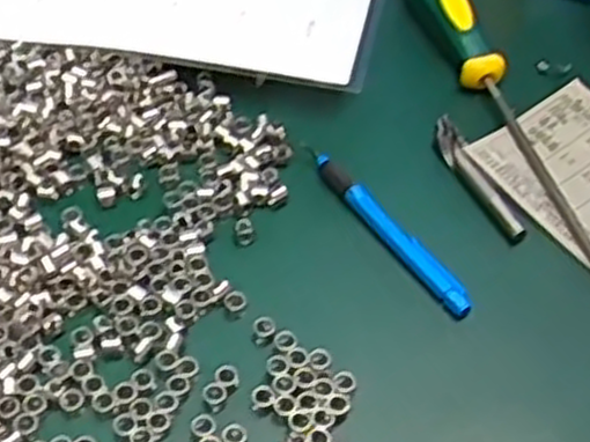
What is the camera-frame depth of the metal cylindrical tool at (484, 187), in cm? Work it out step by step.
Opposite edges: (435, 125), (519, 243)
Actual size across the line of sight ≈ 7.6 cm
Apparent size = √((519 − 435)² + (243 − 125)²) = 145 px
Focal length ≈ 900 px
Distance = focal length × actual size ÷ apparent size = 900 × 7.6 ÷ 145 = 47.2 cm
